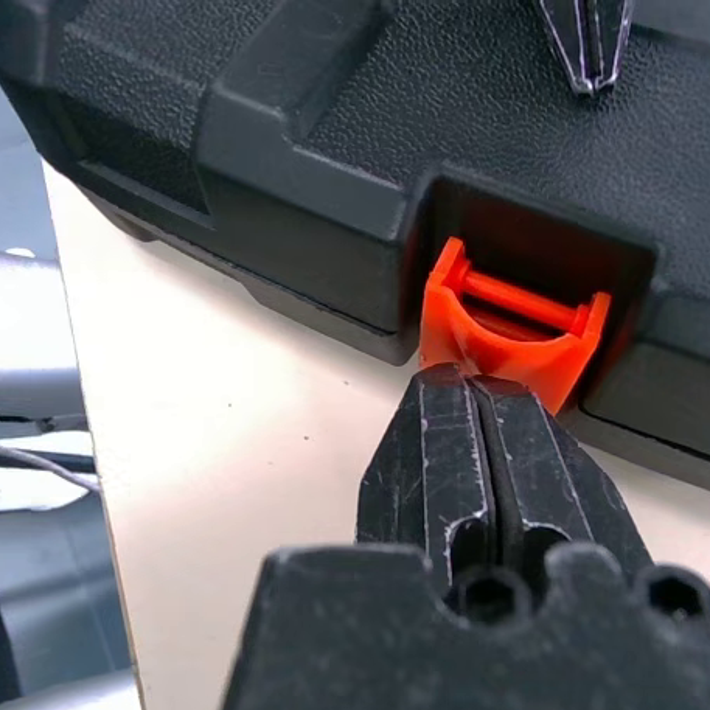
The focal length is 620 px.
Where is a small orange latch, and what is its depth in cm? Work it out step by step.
Location: (485, 325)
Endpoints: (424, 296), (591, 358)
Size in the image = sqrt((591 - 424)**2 + (358 - 296)**2) = 178 px
Real size ~ 2.7 cm
Depth = focal length * real size / size in the image = 620 * 2.7 / 178 = 9.4 cm
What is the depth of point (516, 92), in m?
0.099
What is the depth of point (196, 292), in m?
0.159
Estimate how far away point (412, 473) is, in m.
0.068
